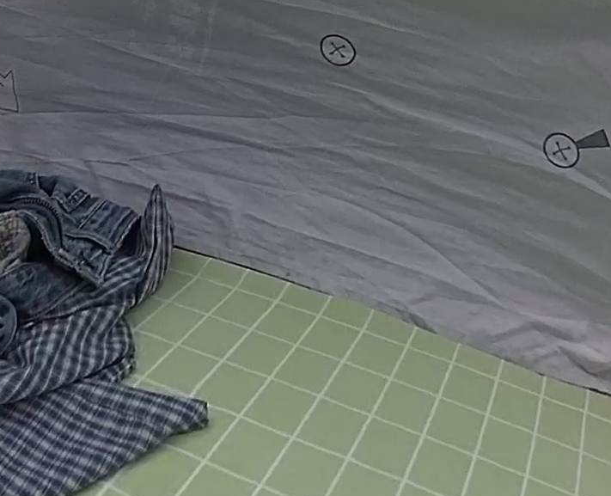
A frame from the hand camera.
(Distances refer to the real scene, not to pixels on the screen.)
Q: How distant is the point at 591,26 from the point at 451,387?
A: Around 11.7 in.
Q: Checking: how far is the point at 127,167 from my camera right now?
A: About 25.3 in.
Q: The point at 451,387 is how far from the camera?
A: Close to 18.9 in.
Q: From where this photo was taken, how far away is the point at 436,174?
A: 20.9 in or so.
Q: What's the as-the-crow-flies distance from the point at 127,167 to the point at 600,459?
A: My estimate is 20.2 in.
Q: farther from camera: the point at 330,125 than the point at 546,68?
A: Yes
